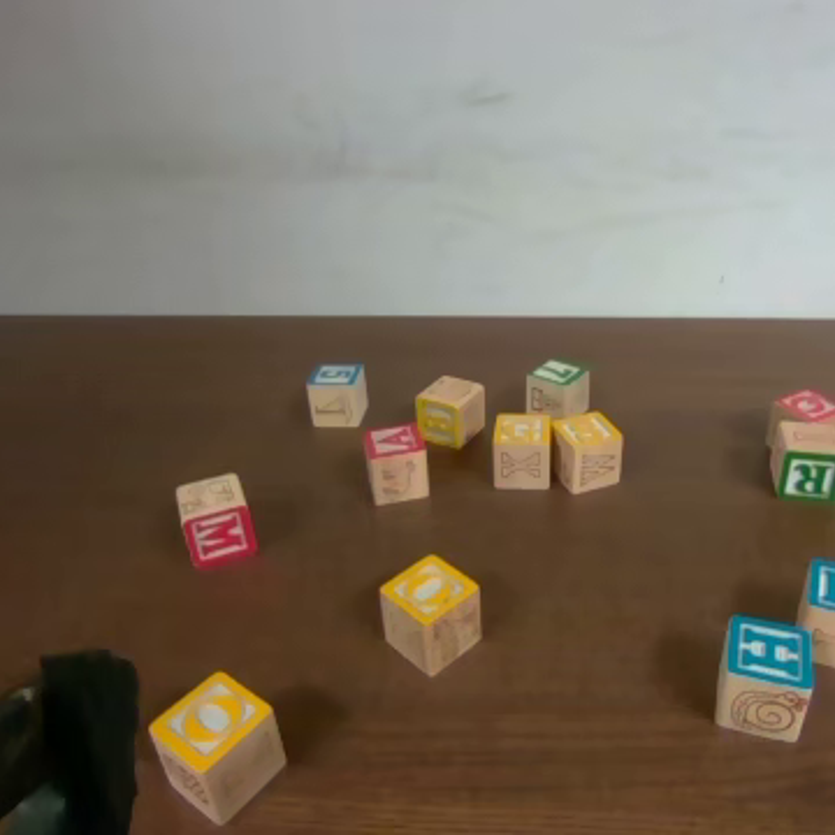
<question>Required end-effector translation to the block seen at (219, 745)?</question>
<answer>Left by 93 mm; down by 132 mm; forward by 102 mm</answer>
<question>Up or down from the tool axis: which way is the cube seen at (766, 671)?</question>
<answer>Down</answer>
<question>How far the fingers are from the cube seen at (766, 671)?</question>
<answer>205 mm</answer>
